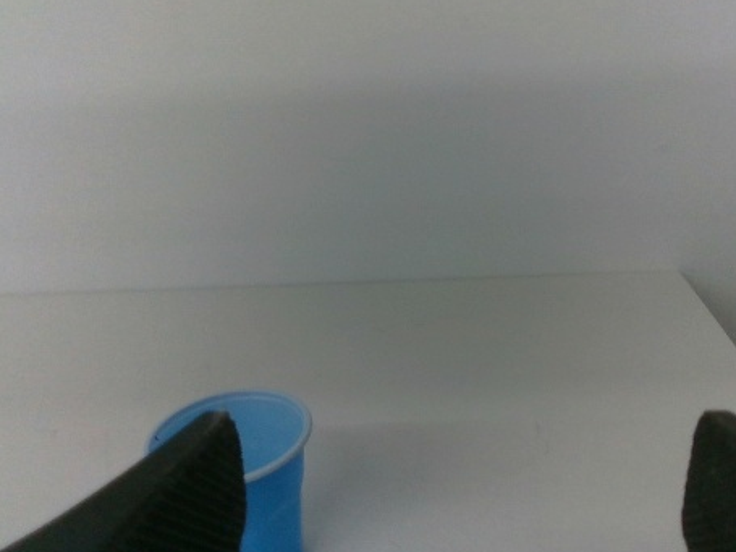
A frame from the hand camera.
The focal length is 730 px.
is the camera less than 14 in away from point [680, 136]
A) Yes B) No
-> B
is the camera less than 20 in away from point [63, 182]
A) Yes B) No
-> B
is the camera less than 10 in away from point [447, 331]
A) Yes B) No
-> B
is the camera less than 60 in away from point [54, 127]
A) No B) Yes
-> B
is the camera less than 6 in away from point [228, 454]
A) Yes B) No
-> A
is the camera less than 50 in away from point [55, 258]
A) No B) Yes
-> B
I want to know how far point [479, 254] is from the camera.
A) 56 in B) 26 in C) 120 in
-> B
Determine the distance from point [447, 331] to point [63, 182].
A) 7 in B) 28 in C) 14 in D) 57 in
-> C
